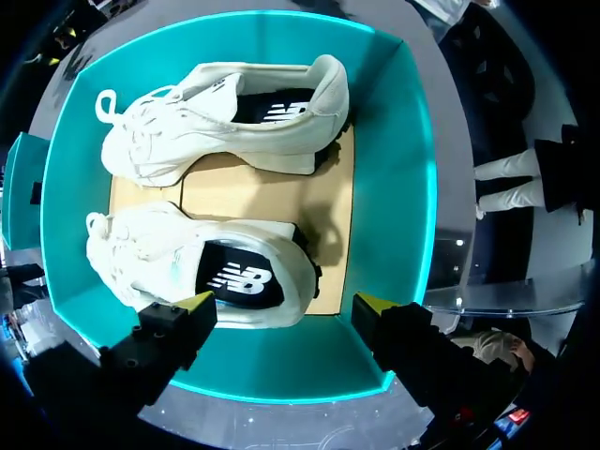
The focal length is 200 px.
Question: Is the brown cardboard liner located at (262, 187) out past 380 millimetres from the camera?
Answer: no

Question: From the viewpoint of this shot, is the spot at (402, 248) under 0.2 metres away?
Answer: yes

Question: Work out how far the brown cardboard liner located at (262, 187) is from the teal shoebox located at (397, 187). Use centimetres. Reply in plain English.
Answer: The brown cardboard liner located at (262, 187) and the teal shoebox located at (397, 187) are 14.8 centimetres apart.

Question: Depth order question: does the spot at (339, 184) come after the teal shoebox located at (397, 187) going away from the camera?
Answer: yes

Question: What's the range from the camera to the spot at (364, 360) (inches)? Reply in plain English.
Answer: Relative to the camera, the spot at (364, 360) sits at a depth of 5.6 inches.

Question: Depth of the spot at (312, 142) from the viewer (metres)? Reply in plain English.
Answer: The camera is separated from the spot at (312, 142) by 0.157 metres.

